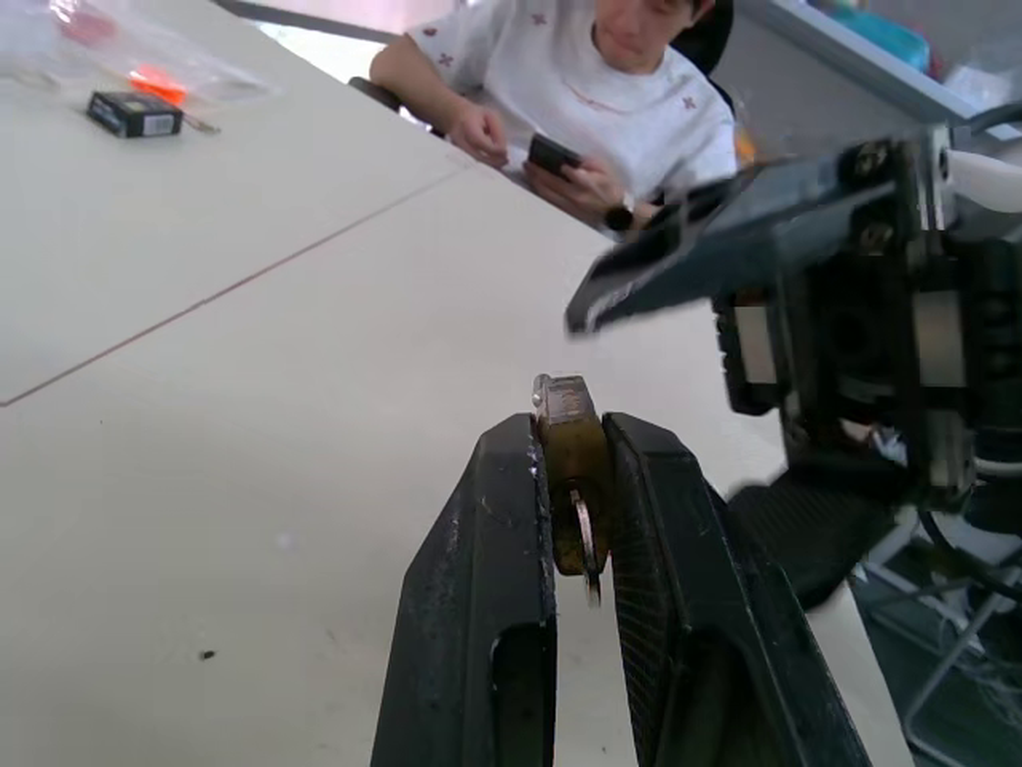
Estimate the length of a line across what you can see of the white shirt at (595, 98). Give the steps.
Actual size: about 46.5 cm
Opposite edges: (440, 73), (733, 120)
Apparent size = sqrt((733 - 440)^2 + (120 - 73)^2) = 297 px
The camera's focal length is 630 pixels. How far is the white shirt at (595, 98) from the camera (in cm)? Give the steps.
Distance = focal length * actual size / apparent size = 630 * 46.5 / 297 = 98.6 cm
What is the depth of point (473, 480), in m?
0.077
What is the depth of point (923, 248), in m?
0.123
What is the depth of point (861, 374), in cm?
14.1
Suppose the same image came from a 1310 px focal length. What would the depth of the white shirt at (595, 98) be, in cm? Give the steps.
Distance = focal length * actual size / apparent size = 1310 * 46.5 / 297 = 205.1 cm
